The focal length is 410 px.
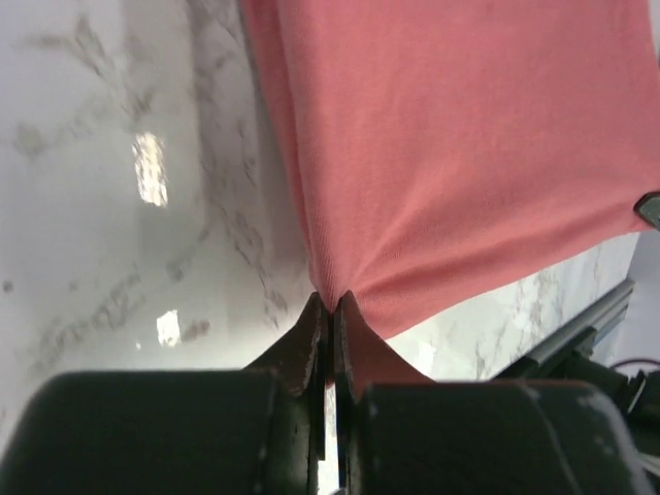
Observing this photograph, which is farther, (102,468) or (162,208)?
(162,208)

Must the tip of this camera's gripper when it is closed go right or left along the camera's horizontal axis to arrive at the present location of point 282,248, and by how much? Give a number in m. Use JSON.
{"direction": "left", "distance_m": 0.020}

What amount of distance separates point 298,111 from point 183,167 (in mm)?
43

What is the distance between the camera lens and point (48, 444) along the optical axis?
30 millimetres

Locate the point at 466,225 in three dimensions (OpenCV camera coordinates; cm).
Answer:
(6.2, -1.1, 19.2)

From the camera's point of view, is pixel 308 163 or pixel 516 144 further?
pixel 516 144

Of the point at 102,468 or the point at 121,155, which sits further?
the point at 121,155

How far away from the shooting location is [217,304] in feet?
0.497

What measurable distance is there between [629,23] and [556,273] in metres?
0.233

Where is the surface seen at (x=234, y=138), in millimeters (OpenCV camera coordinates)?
(-35, -38, 138)

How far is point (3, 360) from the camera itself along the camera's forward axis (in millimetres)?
111

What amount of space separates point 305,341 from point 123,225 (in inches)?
2.78

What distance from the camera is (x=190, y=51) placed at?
0.121 meters

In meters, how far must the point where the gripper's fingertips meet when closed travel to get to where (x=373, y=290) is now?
0.024

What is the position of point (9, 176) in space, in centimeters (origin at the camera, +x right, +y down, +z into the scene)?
(-8.2, -1.8, 10.1)

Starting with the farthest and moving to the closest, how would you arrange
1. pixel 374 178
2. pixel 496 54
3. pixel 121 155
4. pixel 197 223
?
pixel 496 54 → pixel 374 178 → pixel 197 223 → pixel 121 155

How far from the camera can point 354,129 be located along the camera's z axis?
152mm

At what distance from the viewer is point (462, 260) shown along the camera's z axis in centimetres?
19.2

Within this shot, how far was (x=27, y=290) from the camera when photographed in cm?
11.0

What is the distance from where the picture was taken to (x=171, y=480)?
2.9 cm

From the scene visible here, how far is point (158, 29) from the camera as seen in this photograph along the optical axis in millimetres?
113

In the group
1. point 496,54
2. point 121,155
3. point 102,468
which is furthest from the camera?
point 496,54

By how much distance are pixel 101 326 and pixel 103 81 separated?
2.86 inches

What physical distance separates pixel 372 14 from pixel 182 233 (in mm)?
105

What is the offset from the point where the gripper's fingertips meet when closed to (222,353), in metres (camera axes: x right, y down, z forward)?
(-0.043, 0.023, 0.011)

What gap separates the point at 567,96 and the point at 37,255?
0.257 m

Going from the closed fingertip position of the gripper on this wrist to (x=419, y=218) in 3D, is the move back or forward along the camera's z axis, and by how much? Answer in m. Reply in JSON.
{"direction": "forward", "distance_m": 0.027}
